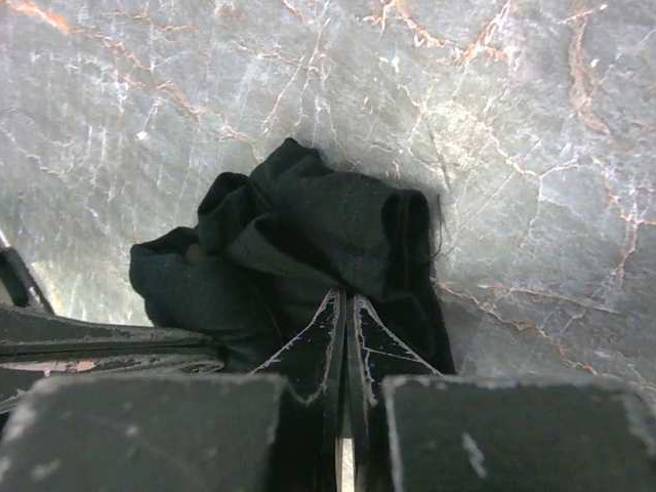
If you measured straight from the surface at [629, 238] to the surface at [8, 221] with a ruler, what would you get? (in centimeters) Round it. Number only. 37
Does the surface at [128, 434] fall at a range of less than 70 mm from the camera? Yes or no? Yes
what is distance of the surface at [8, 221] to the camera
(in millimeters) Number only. 323
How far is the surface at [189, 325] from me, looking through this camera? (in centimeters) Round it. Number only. 16
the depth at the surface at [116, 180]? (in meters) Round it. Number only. 0.23
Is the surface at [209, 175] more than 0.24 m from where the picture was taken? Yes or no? No
